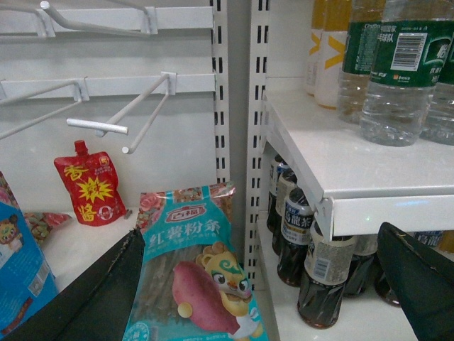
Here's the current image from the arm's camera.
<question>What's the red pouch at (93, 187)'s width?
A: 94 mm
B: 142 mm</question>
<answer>A</answer>
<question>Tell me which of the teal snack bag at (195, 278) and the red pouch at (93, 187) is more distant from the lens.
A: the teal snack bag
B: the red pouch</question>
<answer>B</answer>
